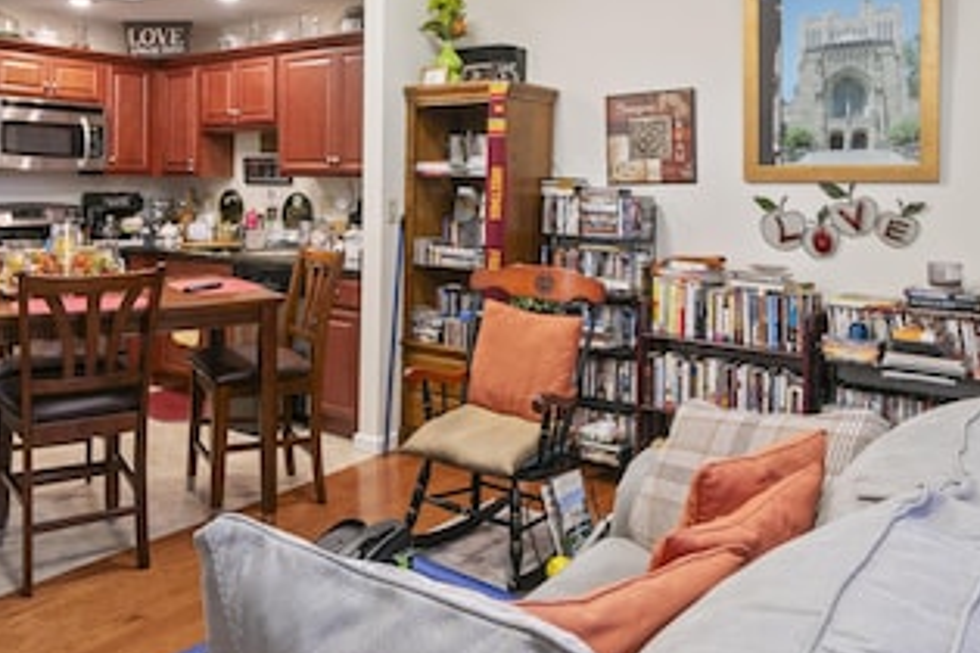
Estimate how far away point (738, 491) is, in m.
1.573
